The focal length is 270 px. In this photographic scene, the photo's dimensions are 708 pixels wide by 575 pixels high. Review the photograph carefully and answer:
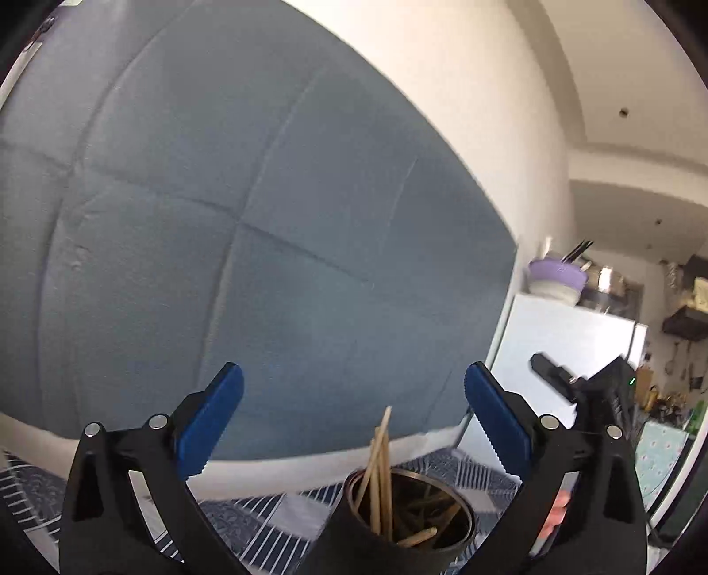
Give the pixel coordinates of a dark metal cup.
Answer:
(409, 520)

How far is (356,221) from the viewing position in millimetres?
350

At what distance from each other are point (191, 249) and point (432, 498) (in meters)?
0.318

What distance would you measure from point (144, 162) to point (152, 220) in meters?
0.058

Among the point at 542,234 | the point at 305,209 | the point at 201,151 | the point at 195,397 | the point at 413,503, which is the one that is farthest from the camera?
the point at 542,234

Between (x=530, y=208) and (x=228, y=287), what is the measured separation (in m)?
1.027

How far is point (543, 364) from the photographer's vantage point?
0.166 m

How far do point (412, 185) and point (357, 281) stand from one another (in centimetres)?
18.1

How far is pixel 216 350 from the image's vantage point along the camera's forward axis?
0.264 meters

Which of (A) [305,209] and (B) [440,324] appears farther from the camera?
(B) [440,324]

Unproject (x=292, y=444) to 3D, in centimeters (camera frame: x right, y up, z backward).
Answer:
(-9.2, -23.5, -35.7)

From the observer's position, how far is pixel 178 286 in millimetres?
228

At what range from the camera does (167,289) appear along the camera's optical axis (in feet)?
0.724

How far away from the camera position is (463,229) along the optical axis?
20.78 inches

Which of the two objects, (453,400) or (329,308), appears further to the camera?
(453,400)

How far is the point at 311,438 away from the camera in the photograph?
378mm

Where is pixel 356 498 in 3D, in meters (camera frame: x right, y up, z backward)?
(0.003, -0.156, -0.159)

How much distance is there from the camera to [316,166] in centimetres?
29.9
